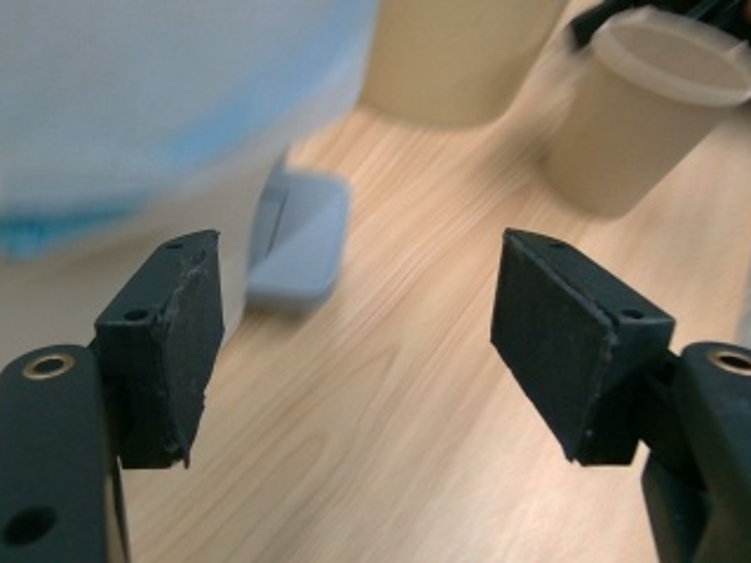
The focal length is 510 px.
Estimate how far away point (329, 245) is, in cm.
20.4
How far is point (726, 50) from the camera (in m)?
0.248
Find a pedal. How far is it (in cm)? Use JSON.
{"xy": [299, 235], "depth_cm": 20.5}
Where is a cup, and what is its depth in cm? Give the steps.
Position in the image: (653, 111)
Edges: (589, 46), (684, 153)
Apparent size = √((684 - 589)² + (153 - 46)²) = 143 px
True size ≈ 6.9 cm
Distance from the camera = focal length · true size / apparent size = 510 · 6.9 / 143 = 24.6 cm
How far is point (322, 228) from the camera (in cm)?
20.9
